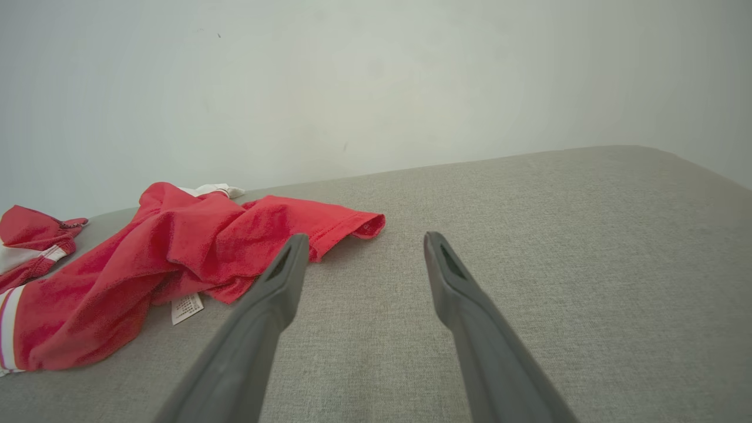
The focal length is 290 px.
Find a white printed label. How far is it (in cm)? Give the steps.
Pixel: (186, 306)
Edge pixels: (171, 313), (201, 301)
Span in pixels = sqrt((201 - 171)^2 + (313 - 301)^2) = 32 px
Real span: about 2.7 cm
Depth = focal length * real span / span in pixels = 290 * 2.7 / 32 = 24.5 cm
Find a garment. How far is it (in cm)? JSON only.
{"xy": [200, 242], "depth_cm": 22.2}
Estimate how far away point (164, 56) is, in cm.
55.8
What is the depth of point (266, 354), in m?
0.08
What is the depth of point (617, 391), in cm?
14.8
